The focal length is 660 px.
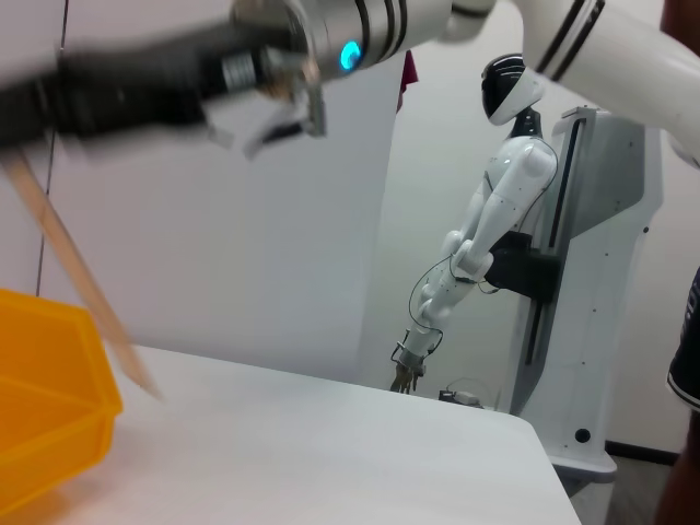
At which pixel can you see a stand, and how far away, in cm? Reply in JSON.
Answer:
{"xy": [598, 263], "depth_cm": 192.1}

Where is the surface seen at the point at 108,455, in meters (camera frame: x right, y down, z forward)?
(-0.179, 0.146, 0.515)

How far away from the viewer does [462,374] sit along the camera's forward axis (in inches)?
106.96

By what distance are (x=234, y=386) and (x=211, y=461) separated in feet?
0.585

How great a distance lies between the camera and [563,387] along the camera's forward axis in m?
1.969

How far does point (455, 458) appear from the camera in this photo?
61.0 centimetres

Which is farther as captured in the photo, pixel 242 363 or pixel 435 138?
pixel 435 138

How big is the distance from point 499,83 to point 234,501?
1750 millimetres

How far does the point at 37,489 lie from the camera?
0.388 meters

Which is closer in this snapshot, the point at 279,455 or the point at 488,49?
the point at 279,455

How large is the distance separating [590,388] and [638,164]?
2.154ft

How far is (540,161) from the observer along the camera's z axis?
175.8 centimetres

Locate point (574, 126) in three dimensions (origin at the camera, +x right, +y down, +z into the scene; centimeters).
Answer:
(67.5, -40.6, 195.4)

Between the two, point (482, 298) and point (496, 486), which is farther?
point (482, 298)

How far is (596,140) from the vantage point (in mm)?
1903

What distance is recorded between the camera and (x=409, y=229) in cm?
261.4

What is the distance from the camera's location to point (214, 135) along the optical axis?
2.599 ft

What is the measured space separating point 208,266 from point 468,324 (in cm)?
201.0
